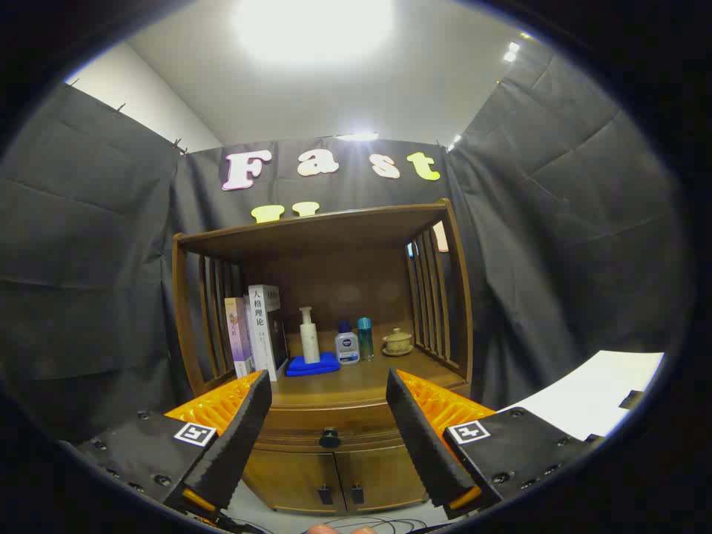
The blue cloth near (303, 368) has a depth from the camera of 53.8 centimetres.
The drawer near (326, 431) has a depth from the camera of 33.4 centimetres.
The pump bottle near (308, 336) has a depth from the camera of 61.0 centimetres.
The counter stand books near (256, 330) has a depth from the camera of 50.5 centimetres.
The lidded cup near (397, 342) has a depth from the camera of 62.3 centimetres.
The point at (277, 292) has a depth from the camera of 65.0 centimetres.
